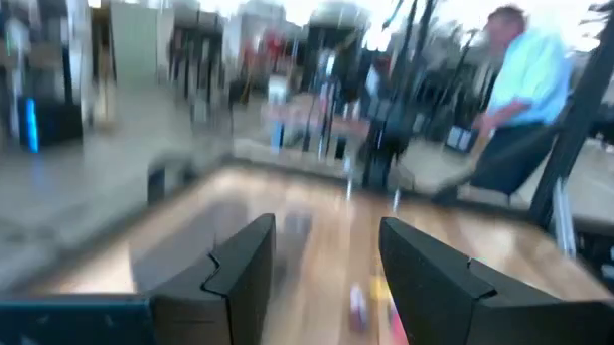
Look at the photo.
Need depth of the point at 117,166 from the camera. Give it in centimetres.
284.2

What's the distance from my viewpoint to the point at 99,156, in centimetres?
300.9

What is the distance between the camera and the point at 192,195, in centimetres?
69.5

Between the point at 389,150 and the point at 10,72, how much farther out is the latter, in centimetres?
208.1

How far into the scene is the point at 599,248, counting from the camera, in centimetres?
73.2

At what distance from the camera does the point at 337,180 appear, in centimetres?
92.9

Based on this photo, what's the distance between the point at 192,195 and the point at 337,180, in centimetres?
40.7

